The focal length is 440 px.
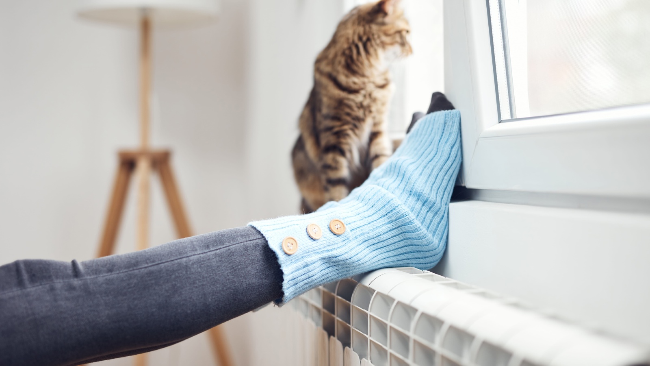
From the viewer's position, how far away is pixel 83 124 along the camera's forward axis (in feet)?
5.34

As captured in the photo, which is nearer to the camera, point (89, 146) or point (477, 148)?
point (477, 148)

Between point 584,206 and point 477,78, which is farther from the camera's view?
point 477,78

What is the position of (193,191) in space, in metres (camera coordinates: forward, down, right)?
(1.78, 0.03, -0.53)

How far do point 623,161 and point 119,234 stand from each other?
1.67 meters

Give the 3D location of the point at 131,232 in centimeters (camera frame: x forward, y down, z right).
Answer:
(169, 19, -74)

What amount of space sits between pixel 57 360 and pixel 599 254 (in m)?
0.47

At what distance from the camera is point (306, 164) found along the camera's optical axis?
3.37 feet

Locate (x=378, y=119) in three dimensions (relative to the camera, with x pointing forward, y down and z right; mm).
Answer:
(880, -126, 106)

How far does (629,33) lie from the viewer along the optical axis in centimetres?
40

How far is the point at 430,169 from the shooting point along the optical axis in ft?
1.94

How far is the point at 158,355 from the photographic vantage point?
150 cm

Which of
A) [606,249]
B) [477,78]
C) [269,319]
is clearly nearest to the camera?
[606,249]

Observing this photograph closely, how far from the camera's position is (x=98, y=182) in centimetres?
167

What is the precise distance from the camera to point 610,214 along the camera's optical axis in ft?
1.27

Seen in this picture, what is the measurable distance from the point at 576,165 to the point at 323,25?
90 cm

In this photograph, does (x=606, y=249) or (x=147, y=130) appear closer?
(x=606, y=249)

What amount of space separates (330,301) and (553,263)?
0.28 meters

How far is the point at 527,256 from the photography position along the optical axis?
457mm

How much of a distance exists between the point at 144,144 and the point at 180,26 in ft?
1.39

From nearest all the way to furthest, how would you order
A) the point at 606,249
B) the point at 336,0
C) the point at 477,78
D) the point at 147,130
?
the point at 606,249
the point at 477,78
the point at 336,0
the point at 147,130

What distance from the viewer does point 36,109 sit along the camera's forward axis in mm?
1567

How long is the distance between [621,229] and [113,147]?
5.53 feet
